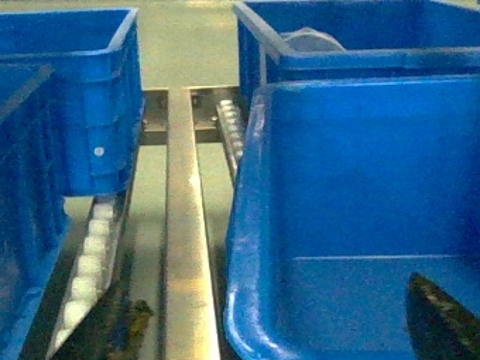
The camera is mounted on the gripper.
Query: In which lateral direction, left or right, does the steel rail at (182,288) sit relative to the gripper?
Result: left
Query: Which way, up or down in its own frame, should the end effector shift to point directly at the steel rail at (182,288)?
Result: down
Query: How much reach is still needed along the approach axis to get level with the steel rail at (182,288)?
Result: 26.8 cm
